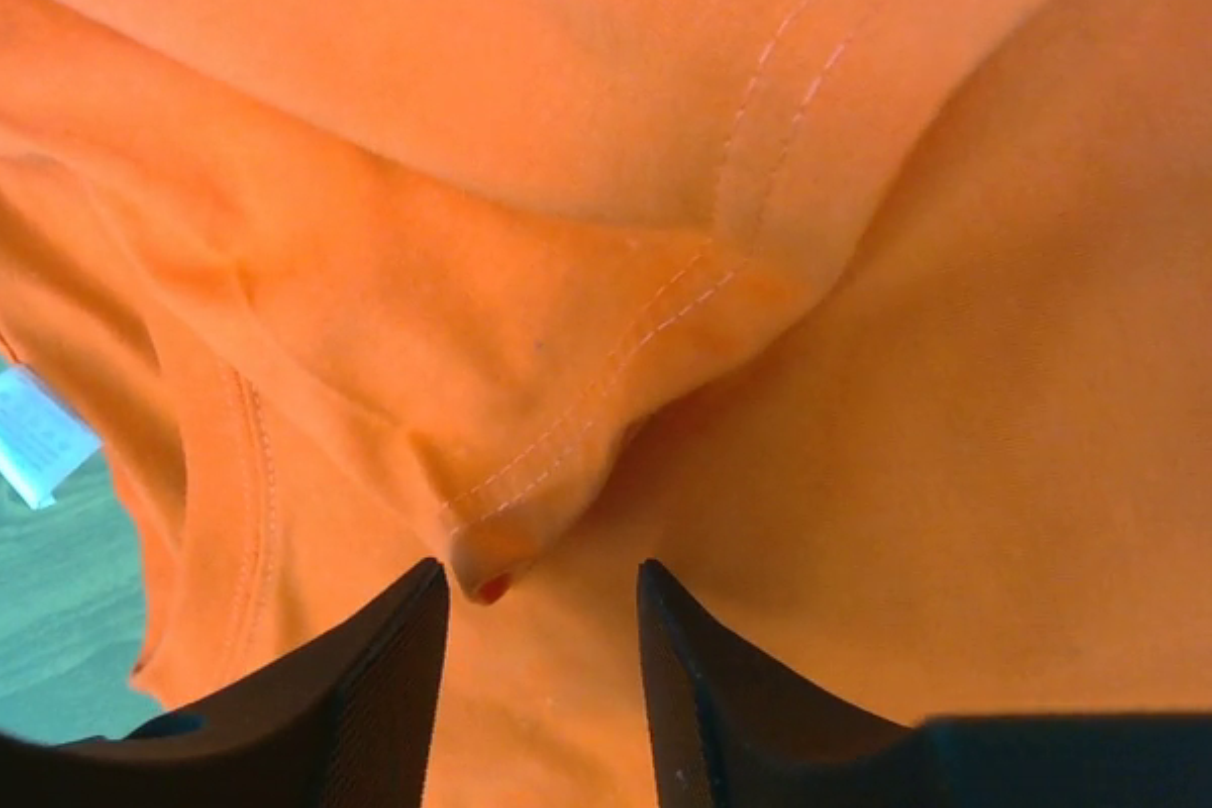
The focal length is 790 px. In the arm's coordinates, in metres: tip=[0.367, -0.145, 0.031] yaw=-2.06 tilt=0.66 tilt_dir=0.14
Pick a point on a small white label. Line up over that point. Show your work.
Small white label: at (25, 429)
Spot straight below the gripper: (559, 548)
Error right in the image ≈ -0.122 m
Error up in the image ≈ 0.018 m
Image right, in the arm's axes = (cos(yaw), sin(yaw)) = (cos(-2.06), sin(-2.06)) = (-0.470, -0.883)
Image up, in the arm's axes = (-sin(yaw), cos(yaw)) = (0.883, -0.470)
Move = error right * image right + error up * image up = -0.122 * (-0.470, -0.883) + 0.018 * (0.883, -0.470) = (0.073, 0.099) m
Goal = tip + move = (0.367, -0.145) + (0.073, 0.099) = (0.440, -0.046) m
Length of the move = sqrt(0.073^2 + 0.099^2) = 0.123 m
Lined up already (within 0.02 m)? 0.123 >= 0.02, so no
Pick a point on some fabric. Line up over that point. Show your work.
Fabric: at (792, 291)
Spot straight below the gripper: (559, 548)
Error right in the image ≈ 0.041 m
Error up in the image ≈ 0.052 m
Image right, in the arm's axes = (cos(yaw), sin(yaw)) = (cos(-2.06), sin(-2.06)) = (-0.470, -0.883)
Image up, in the arm's axes = (-sin(yaw), cos(yaw)) = (0.883, -0.470)
Move = error right * image right + error up * image up = 0.041 * (-0.470, -0.883) + 0.052 * (0.883, -0.470) = (0.027, -0.061) m
Goal = tip + move = (0.367, -0.145) + (0.027, -0.061) = (0.394, -0.206) m
Length of the move = sqrt(0.027^2 + (-0.061)^2) = 0.067 m
Lined up already (within 0.02 m)? 0.067 >= 0.02, so no
